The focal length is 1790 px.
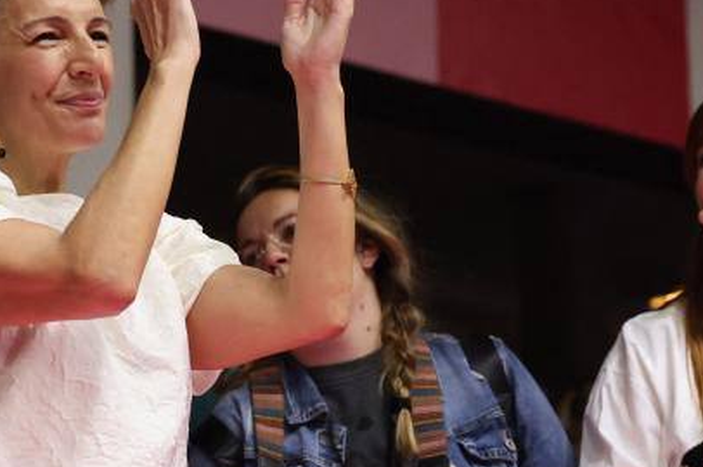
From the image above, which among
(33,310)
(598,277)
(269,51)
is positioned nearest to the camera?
(33,310)

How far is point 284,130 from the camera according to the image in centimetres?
690

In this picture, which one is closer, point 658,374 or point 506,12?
point 658,374

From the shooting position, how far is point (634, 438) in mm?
2734

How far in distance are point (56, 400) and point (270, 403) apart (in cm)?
95

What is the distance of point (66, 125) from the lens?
209 cm

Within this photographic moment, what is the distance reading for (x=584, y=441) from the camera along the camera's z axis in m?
2.82

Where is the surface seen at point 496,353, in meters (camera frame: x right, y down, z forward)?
(0.24, 0.20, 2.96)

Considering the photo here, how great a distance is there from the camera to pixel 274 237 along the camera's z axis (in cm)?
300

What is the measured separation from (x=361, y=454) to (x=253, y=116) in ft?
12.1

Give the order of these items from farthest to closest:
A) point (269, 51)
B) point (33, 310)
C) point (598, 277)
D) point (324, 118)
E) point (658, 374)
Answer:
1. point (598, 277)
2. point (269, 51)
3. point (658, 374)
4. point (324, 118)
5. point (33, 310)

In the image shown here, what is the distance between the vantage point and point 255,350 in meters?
2.14

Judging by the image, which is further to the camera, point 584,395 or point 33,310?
point 584,395

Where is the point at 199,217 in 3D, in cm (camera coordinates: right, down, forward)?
(-57, -6, 679)

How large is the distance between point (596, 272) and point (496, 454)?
18.2 feet

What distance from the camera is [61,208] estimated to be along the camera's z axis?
2060 millimetres

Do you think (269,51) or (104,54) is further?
(269,51)

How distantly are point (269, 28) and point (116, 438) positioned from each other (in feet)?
10.1

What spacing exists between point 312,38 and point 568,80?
11.7 ft

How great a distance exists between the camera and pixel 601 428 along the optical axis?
2.76 m

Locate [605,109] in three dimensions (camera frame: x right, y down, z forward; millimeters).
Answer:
(812, -396, 5757)

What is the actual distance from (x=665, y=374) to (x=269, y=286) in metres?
0.88

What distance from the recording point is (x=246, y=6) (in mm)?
4823
